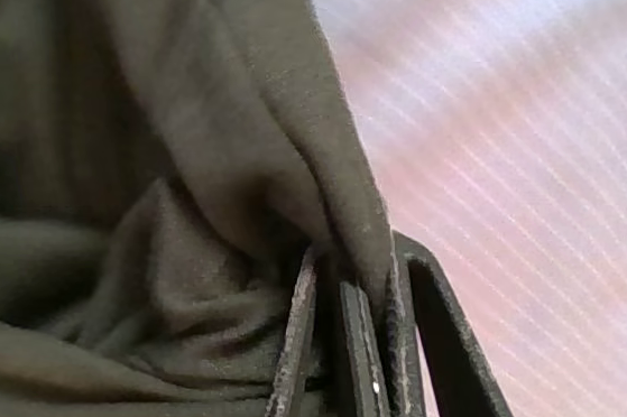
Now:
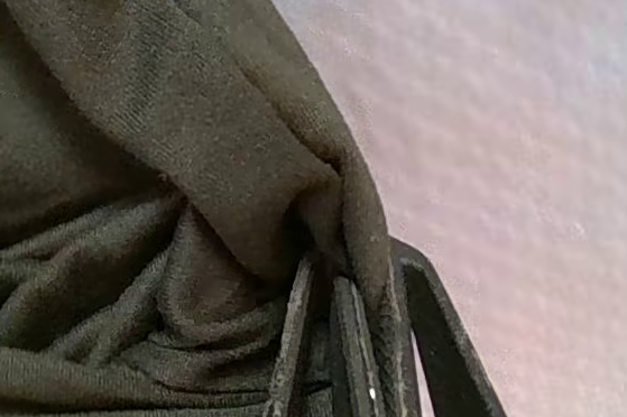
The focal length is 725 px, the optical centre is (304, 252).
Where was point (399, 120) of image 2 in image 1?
[607, 409]
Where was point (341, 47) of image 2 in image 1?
[591, 369]
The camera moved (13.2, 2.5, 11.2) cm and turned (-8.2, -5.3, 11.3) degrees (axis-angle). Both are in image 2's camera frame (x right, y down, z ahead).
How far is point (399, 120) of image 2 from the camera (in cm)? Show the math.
Same point in image 1: (607, 409)
Lens distortion: small
Corrected for the turn = (607, 409) rotated by (8.2, 5.3, -11.3) degrees = (699, 238)
Shift in x = 699 - 399 = 300 px
Pixels from centre = 699 - 304 = 395 px
Depth = (focal length * move right - pixels from centre * move ahead) / shift = (725 * 13.2 - 395 * 11.2) / 300 = (9570 - 4424) / 300 = 5146 / 300 = 17.2 cm
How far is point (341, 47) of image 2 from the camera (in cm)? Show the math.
Same point in image 1: (591, 369)
Lens distortion: small
Corrected for the turn = (591, 369) rotated by (8.2, 5.3, -11.3) degrees = (677, 201)
Shift in x = 677 - 341 = 336 px
Pixels from centre = 677 - 304 = 373 px
Depth = (focal length * move right - pixels from centre * move ahead) / shift = (725 * 13.2 - 373 * 11.2) / 336 = (9570 - 4177.6) / 336 = 5392.4 / 336 = 16.0 cm
